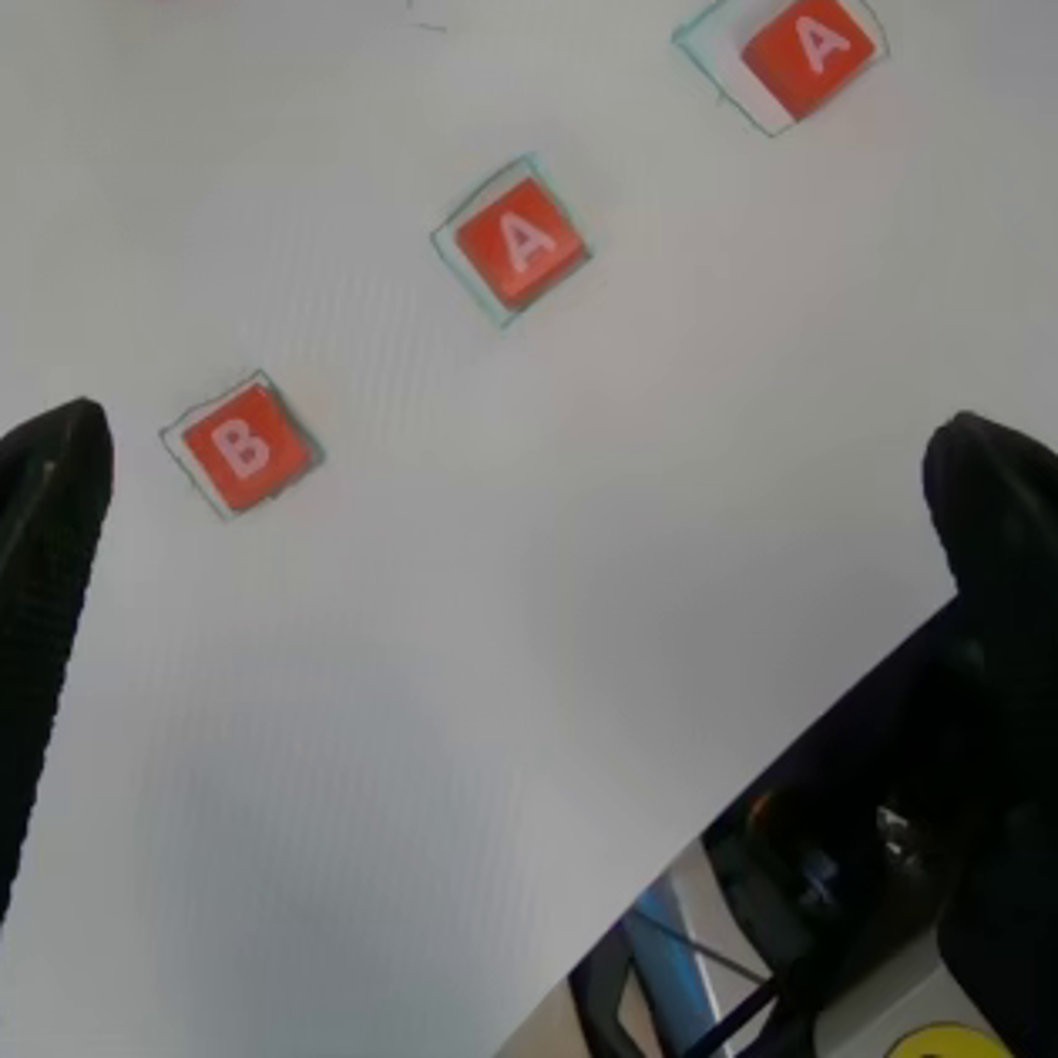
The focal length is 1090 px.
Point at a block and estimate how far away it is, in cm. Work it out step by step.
Pixel: (817, 48)
Edges: (780, 17), (839, 86)
Size in the image = sqrt((839 - 780)^2 + (86 - 17)^2) = 91 px
Physical size: about 3.0 cm
Distance = focal length * physical size / size in the image = 1090 * 3.0 / 91 = 35.9 cm
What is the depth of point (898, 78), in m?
0.368
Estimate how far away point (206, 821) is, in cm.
35.1
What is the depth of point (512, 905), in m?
0.354
